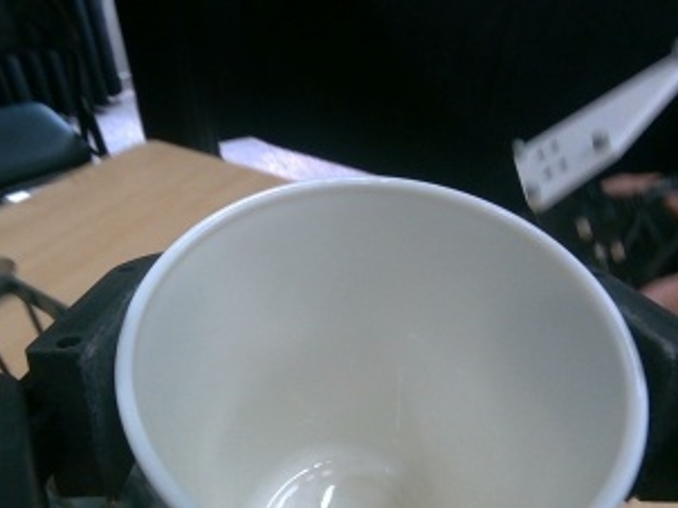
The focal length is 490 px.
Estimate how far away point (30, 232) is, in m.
0.414
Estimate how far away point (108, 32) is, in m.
2.080
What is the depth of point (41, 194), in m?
0.463
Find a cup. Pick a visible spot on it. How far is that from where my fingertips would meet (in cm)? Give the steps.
Where the fingertips would meet: at (349, 302), depth ≈ 11.4 cm
Cup: at (382, 360), depth ≈ 11.0 cm
Ahead = object depth − fingertip depth = 11.0 − 11.4 = -0.4 cm
Right of the fingertips ≈ 0.7 cm
Down from the fingertips ≈ 1.3 cm
Distance = √(ahead² + right² + down²) = √((-0.4)² + 0.7² + 1.3²) = 1.5 cm
